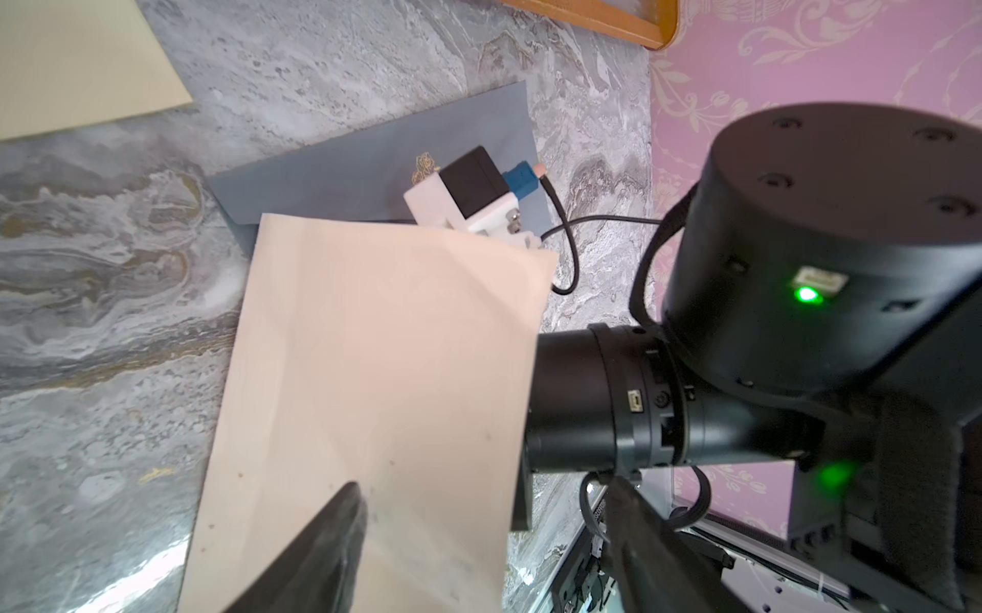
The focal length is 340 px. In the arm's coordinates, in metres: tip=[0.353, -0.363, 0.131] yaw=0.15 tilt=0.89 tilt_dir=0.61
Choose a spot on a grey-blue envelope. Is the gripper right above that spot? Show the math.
Grey-blue envelope: at (345, 170)
Going straight down, the gripper lands at: (317, 391)
Offset right in the image ≈ 0.019 m
Offset up in the image ≈ 0.102 m
Image right, in the arm's axes = (cos(yaw), sin(yaw)) = (cos(0.15), sin(0.15)) = (0.989, 0.149)
Image up, in the arm's axes = (-sin(yaw), cos(yaw)) = (-0.149, 0.989)
Move = offset right · image right + offset up · image up = 0.019 · (0.989, 0.149) + 0.102 · (-0.149, 0.989) = (0.004, 0.104) m
Goal = tip + move = (0.353, -0.363) + (0.004, 0.104) = (0.357, -0.259) m
Length of the move = √(0.004² + 0.104²) = 0.104 m
Lined up (within 0.02 m)? 0.104 ≥ 0.02, so no
